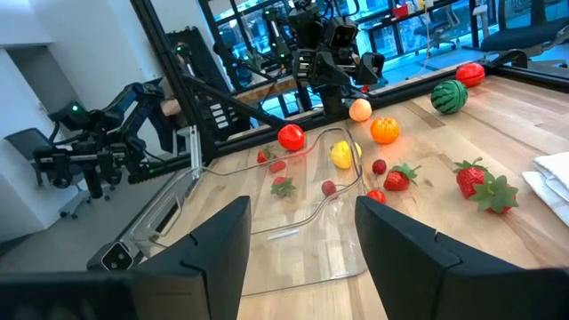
Prompt: Which way to the white cloth @ (548, 179) from the tool tip, left or right?
Response: Right

Prompt: Does aligning the hand with the strawberry @ (402, 174) involve moving right? Yes or no?
Response: Yes

Prompt: If the end effector travels 0.07 metres straight along where it's pointed, does it stop short of the white cloth @ (548, 179)? Yes or no?
Response: Yes

Prompt: What's the forward offset of the strawberry @ (402, 174) from the fingertips along the tool axis? Answer in m.
Response: 0.261 metres

